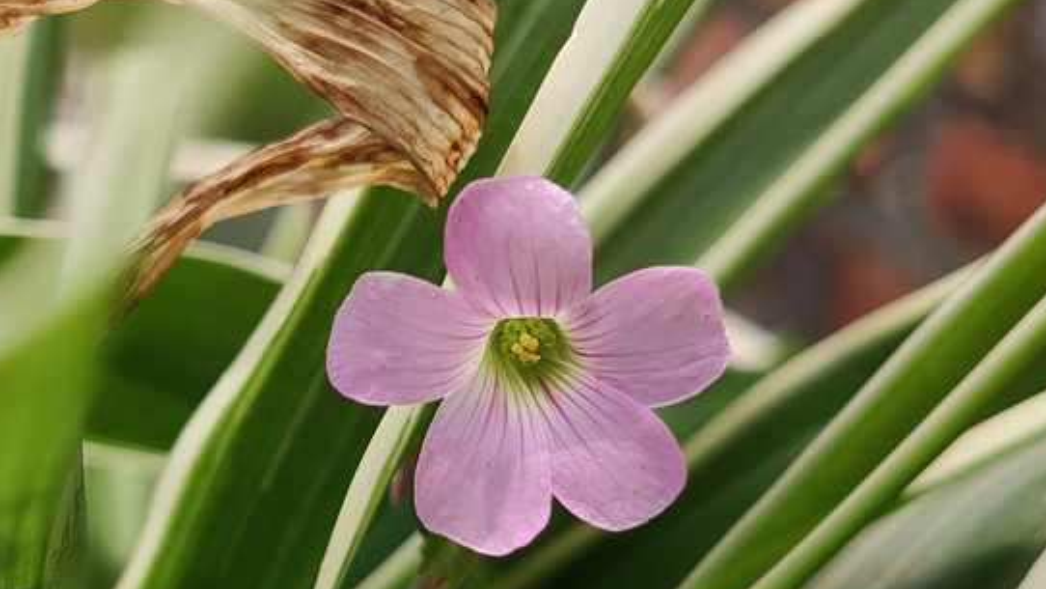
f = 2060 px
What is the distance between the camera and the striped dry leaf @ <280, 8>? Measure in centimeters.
14.6
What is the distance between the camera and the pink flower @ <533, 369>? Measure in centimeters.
15.9
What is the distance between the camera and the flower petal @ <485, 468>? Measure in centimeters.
15.5
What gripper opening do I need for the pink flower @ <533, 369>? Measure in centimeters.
2.8
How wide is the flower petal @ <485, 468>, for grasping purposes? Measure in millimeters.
10
